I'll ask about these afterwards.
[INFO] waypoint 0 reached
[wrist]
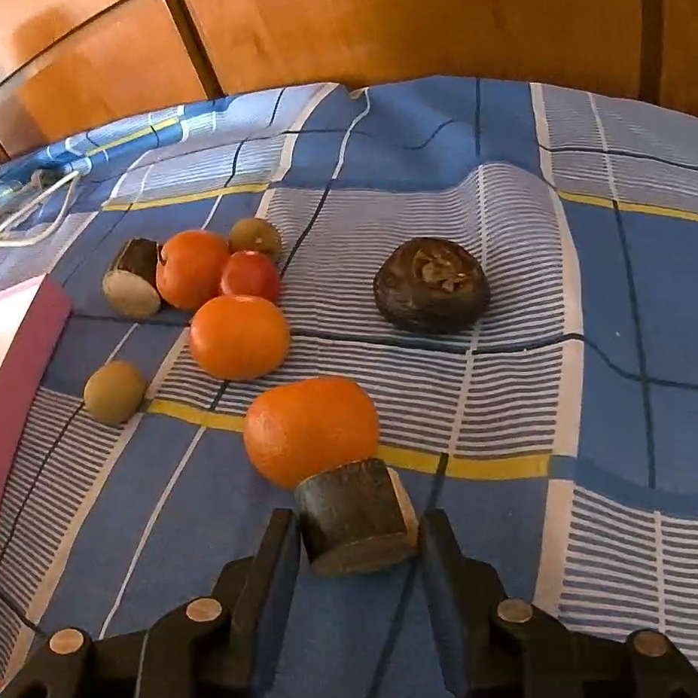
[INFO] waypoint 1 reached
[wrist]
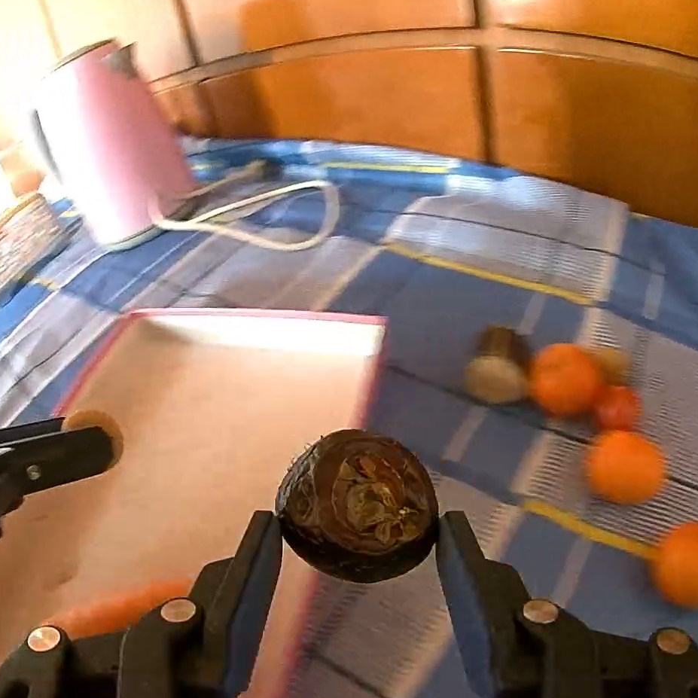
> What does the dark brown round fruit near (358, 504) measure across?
44 millimeters
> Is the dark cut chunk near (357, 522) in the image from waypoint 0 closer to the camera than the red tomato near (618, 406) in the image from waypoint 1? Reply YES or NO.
YES
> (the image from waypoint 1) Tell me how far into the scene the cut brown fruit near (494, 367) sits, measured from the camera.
226 millimeters
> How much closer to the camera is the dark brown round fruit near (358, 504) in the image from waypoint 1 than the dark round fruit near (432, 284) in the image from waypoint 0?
48 millimeters
